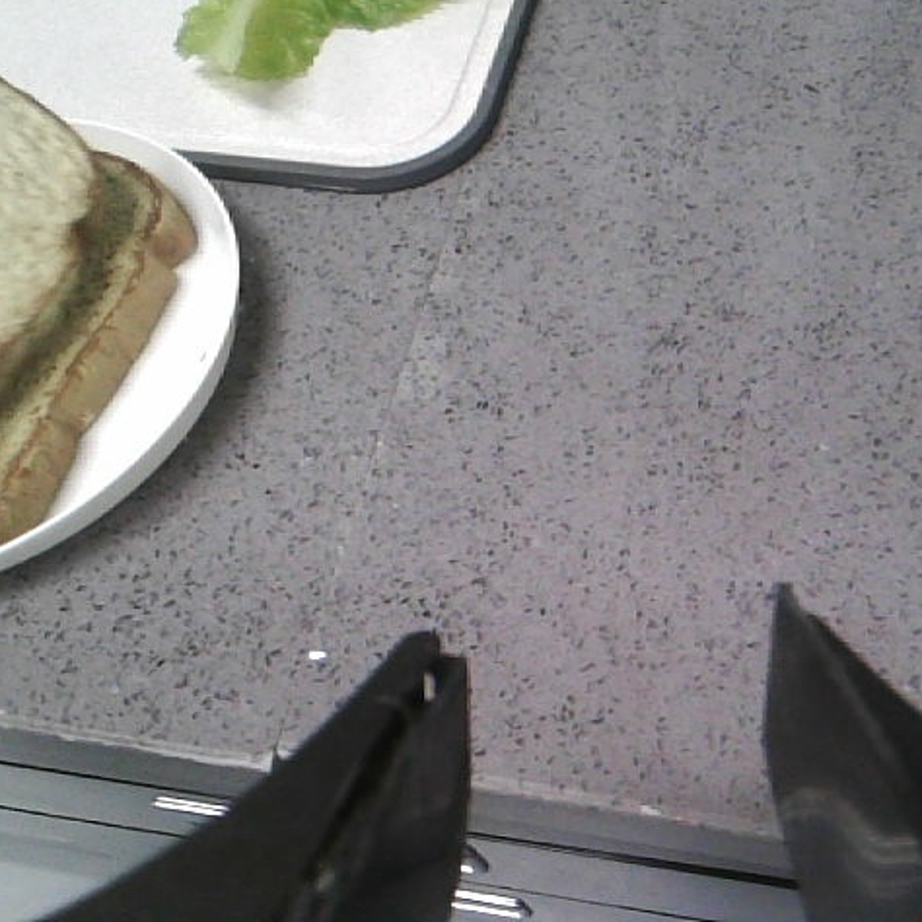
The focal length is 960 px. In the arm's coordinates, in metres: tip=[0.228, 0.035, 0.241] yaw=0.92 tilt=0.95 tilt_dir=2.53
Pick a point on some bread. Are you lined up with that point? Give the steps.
Bread: pixel (78, 358)
Where the gripper would land if it went straight down: (650, 884)
Gap right in the picture ≈ -0.162 m
Gap up in the picture ≈ 0.142 m
Picture right, in the arm's axes = (cos(yaw), sin(yaw)) = (cos(0.92), sin(0.92)) = (0.606, 0.796)
Picture up, in the arm's axes = (-sin(yaw), cos(yaw)) = (-0.796, 0.606)
Move = gap right · picture right + gap up · picture up = -0.162 · (0.606, 0.796) + 0.142 · (-0.796, 0.606) = (-0.211, -0.043) m
New position = tip + move = (0.228, 0.035) + (-0.211, -0.043) = (0.017, -0.008) m
Distance to move = √((-0.211)² + (-0.043)²) = 0.215 m
Lined up (within 0.02 m)? 0.215 ≥ 0.02, so no
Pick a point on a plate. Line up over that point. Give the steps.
Plate: pixel (164, 391)
Where the gripper would land if it went straight down: (650, 884)
Gap right in the picture ≈ -0.143 m
Gap up in the picture ≈ 0.140 m
Picture right, in the arm's axes = (cos(yaw), sin(yaw)) = (cos(0.92), sin(0.92)) = (0.606, 0.796)
Picture up, in the arm's axes = (-sin(yaw), cos(yaw)) = (-0.796, 0.606)
Move = gap right · picture right + gap up · picture up = -0.143 · (0.606, 0.796) + 0.140 · (-0.796, 0.606) = (-0.198, -0.029) m
New position = tip + move = (0.228, 0.035) + (-0.198, -0.029) = (0.030, 0.006) m
Distance to move = √((-0.198)² + (-0.029)²) = 0.200 m
Lined up to begin with (within 0.02 m)? 0.200 ≥ 0.02, so no
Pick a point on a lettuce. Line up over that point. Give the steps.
Lettuce: pixel (251, 32)
Where the gripper would land if it went straight down: (650, 884)
Gap right in the picture ≈ -0.133 m
Gap up in the picture ≈ 0.283 m
Picture right, in the arm's axes = (cos(yaw), sin(yaw)) = (cos(0.92), sin(0.92)) = (0.606, 0.796)
Picture up, in the arm's axes = (-sin(yaw), cos(yaw)) = (-0.796, 0.606)
Move = gap right · picture right + gap up · picture up = -0.133 · (0.606, 0.796) + 0.283 · (-0.796, 0.606) = (-0.306, 0.066) m
New position = tip + move = (0.228, 0.035) + (-0.306, 0.066) = (-0.078, 0.101) m
Distance to move = √((-0.306)² + 0.066²) = 0.313 m
Lined up to begin with (within 0.02 m)? 0.313 ≥ 0.02, so no
